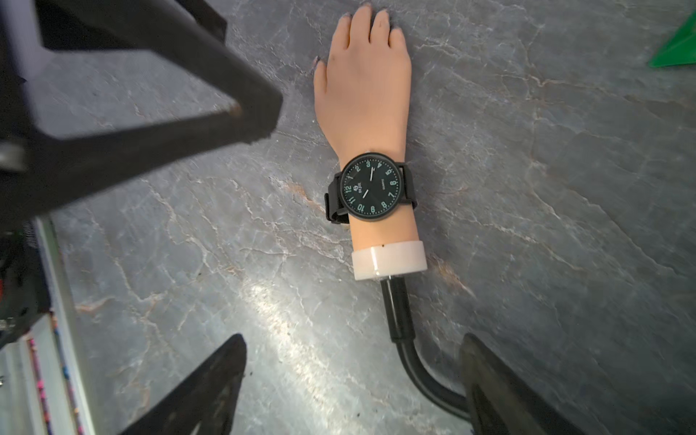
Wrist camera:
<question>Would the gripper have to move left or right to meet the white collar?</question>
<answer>Right</answer>
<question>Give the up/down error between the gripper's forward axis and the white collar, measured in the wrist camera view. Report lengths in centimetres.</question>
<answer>Up 0.2 cm</answer>
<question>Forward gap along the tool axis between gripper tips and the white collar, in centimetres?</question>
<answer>5.3 cm</answer>
